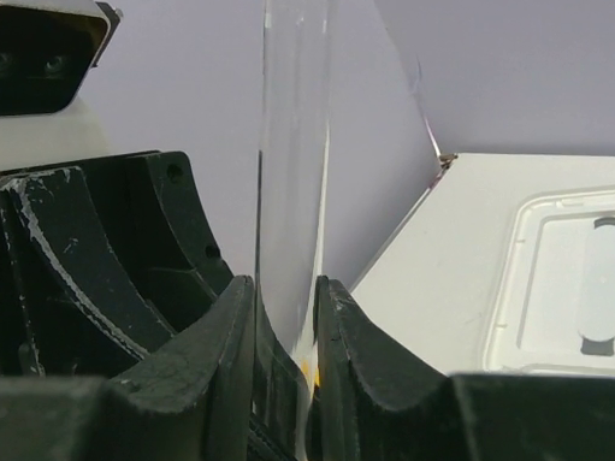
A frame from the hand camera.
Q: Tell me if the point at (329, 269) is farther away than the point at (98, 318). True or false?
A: true
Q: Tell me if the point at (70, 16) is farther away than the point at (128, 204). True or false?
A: false
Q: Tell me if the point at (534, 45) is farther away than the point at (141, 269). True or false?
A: true
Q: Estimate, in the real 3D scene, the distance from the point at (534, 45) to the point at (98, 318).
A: 69.4 cm
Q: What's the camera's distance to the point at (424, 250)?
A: 74.9 cm
